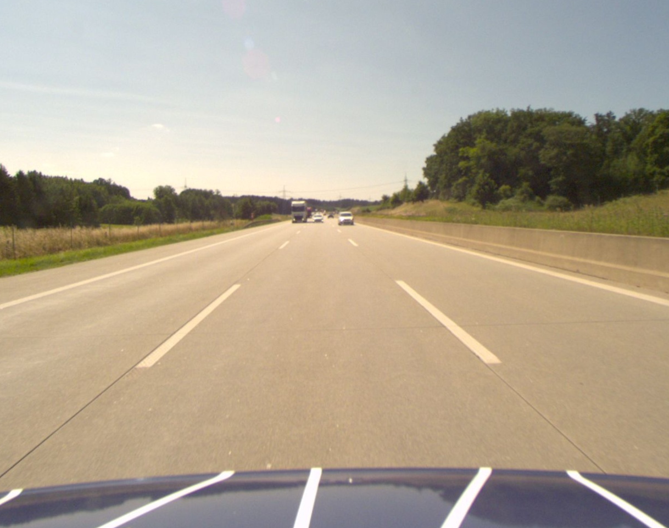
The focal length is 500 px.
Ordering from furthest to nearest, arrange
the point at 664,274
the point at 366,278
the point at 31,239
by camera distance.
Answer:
the point at 31,239, the point at 366,278, the point at 664,274

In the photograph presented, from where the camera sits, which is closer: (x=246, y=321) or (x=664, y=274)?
(x=246, y=321)

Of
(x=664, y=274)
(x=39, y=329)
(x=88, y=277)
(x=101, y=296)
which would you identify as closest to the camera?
(x=39, y=329)

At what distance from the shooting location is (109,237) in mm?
30729

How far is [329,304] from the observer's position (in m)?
9.17

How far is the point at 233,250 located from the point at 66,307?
13503 millimetres

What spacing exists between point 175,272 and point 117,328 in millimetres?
7437

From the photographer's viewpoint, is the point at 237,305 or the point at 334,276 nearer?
the point at 237,305

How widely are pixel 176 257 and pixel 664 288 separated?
16.7 metres

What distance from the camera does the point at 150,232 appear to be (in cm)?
3805

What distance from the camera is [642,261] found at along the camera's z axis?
9574mm

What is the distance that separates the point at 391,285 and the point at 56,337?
264 inches

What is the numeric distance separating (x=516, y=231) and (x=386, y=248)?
24.0 ft

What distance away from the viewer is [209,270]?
15.2 metres

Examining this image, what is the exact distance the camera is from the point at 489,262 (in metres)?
15.4

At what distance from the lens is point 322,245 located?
81.5 feet

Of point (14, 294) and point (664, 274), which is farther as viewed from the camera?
point (14, 294)

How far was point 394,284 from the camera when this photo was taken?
11506 millimetres

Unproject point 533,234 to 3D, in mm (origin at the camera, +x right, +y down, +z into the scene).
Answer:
(5641, -909, 14507)

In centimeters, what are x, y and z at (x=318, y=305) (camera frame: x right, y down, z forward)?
(-30, 72, 911)

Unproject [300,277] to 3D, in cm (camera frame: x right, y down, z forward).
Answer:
(-90, 32, 1293)

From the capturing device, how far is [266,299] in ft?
32.2

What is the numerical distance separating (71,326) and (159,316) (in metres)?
1.33
